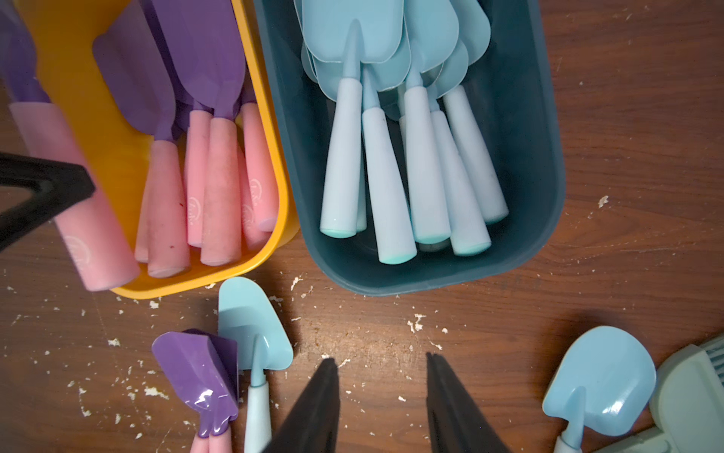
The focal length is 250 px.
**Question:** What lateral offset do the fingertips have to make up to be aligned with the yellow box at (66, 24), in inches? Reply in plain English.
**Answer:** To be in line with the yellow box at (66, 24), the fingertips should slide 9.6 inches to the left.

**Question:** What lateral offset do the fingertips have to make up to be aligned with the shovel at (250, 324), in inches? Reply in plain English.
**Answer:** To be in line with the shovel at (250, 324), the fingertips should slide 4.4 inches to the left.

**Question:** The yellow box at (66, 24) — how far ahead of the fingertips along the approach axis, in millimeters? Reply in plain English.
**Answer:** Depth-wise, along the approach, the yellow box at (66, 24) lies in front of the fingers by 186 millimeters.

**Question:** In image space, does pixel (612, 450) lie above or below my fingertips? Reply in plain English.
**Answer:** Pixel (612, 450) appears below the fingertips in the picture.

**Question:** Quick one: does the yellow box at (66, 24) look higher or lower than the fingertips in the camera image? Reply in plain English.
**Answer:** In the camera image, the yellow box at (66, 24) appears higher than the fingertips.

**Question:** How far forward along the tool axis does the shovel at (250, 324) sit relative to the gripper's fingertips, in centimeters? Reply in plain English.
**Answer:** In the gripper's forward direction, the gap from the tips to the shovel at (250, 324) measures 11.5 centimeters.

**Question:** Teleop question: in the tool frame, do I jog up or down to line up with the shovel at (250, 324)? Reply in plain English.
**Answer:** To aim directly at the shovel at (250, 324), the end effector must shift, in its own frame, down.

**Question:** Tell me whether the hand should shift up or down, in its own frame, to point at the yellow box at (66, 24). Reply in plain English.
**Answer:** For pointing at the yellow box at (66, 24), the required vertical shift in the tool frame is up.

